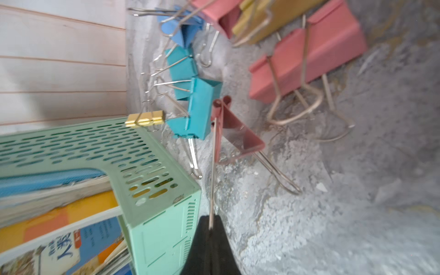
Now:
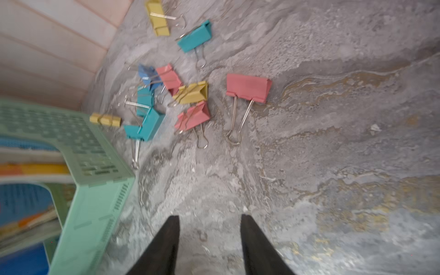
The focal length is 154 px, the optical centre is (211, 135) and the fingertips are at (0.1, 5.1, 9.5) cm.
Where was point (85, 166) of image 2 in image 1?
[136, 188]
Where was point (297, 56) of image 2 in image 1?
out of view
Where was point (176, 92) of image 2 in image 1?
[237, 20]
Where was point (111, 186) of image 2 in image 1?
[173, 211]
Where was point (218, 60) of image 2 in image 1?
out of view
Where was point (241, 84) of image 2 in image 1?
out of view
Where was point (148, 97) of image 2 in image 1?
[186, 61]
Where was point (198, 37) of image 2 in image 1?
out of view
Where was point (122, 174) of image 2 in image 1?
[183, 189]
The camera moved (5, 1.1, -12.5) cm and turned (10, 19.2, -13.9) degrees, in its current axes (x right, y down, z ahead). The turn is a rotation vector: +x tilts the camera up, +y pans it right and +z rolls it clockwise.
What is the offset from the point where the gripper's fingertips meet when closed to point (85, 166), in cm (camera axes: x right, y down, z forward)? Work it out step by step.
In image 1: (136, 188)
Lens distortion: small
Corrected for the turn = (136, 188) rotated by (-10, -19.2, 13.9) degrees = (24, 206)
Parallax in x = 24 − 85 = -61 px
Pixels from centre = 24 − 211 = -187 px
Depth = (focal length × move right − pixels from centre × move ahead) / parallax = (154 × 5 − (-187) × (-12.5)) / (-61) = (770 − 2337.5) / (-61) = -1567.5 / (-61) = 25.7 cm
Right of the camera ≈ -20.9 cm
Down from the camera ≈ 4.8 cm
Offset = (right, down, depth) − fingertips = (-20.9, 4.8, 25.7) − (0.1, 5.1, 9.5) = (-21.0, -0.3, 16.2) cm
Between the fingers? no
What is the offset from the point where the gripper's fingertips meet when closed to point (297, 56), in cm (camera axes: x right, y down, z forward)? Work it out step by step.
In image 1: out of view, so can't triangulate
Depth by eye ≈ 17.0 cm
Right of the camera ≈ 9.5 cm
Down from the camera ≈ -8.2 cm
Offset = (right, down, depth) − fingertips = (9.5, -8.2, 17.0) − (0.1, 5.1, 9.5) = (9.4, -13.3, 7.5) cm
Between the fingers? no
